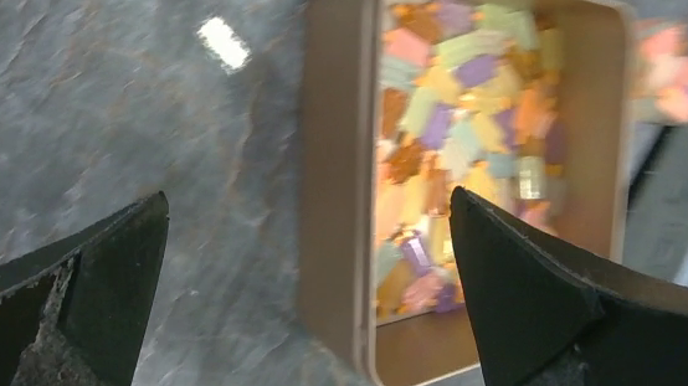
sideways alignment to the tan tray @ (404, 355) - 4.6 cm right
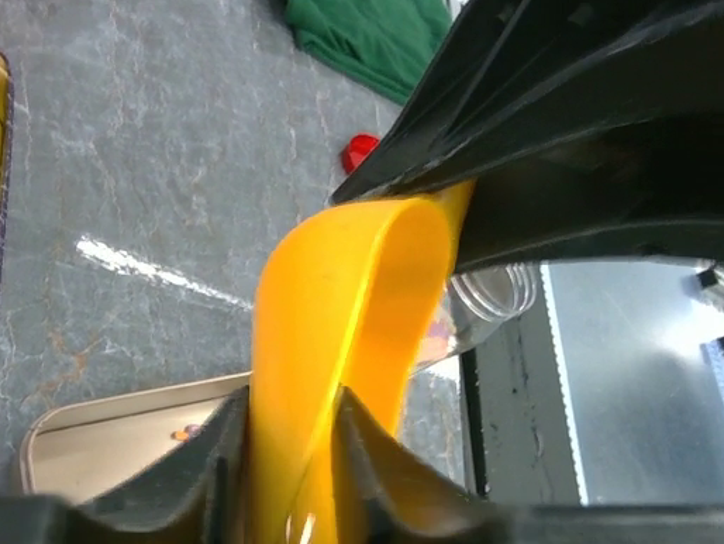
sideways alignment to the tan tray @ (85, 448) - 11.0 cm left
